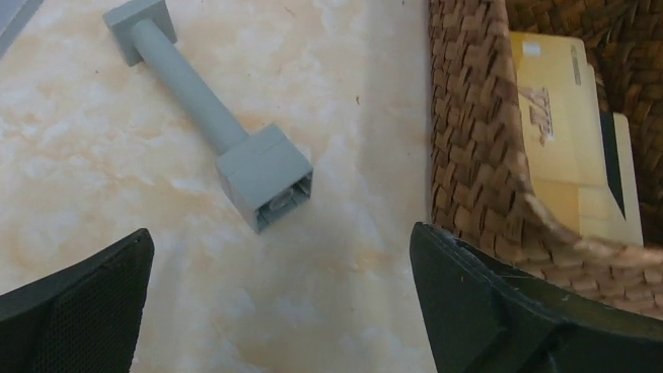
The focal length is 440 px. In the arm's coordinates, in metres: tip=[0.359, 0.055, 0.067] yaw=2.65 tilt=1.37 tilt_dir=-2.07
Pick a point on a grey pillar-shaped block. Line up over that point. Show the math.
Grey pillar-shaped block: pixel (264, 168)
Going straight down, the gripper lands at: (287, 278)
Gap right in the picture ≈ -0.010 m
Gap up in the picture ≈ 0.037 m
Picture right, in the arm's axes = (cos(yaw), sin(yaw)) = (cos(2.65), sin(2.65)) = (-0.882, 0.472)
Picture up, in the arm's axes = (-sin(yaw), cos(yaw)) = (-0.472, -0.882)
Move = gap right × picture right + gap up × picture up = -0.010 × (-0.882, 0.472) + 0.037 × (-0.472, -0.882) = (-0.009, -0.037) m
Goal = tip + move = (0.359, 0.055) + (-0.009, -0.037) = (0.350, 0.018) m
Distance to move = √((-0.009)² + (-0.037)²) = 0.038 m
Already lined up (within 0.02 m)? 0.038 ≥ 0.02, so no
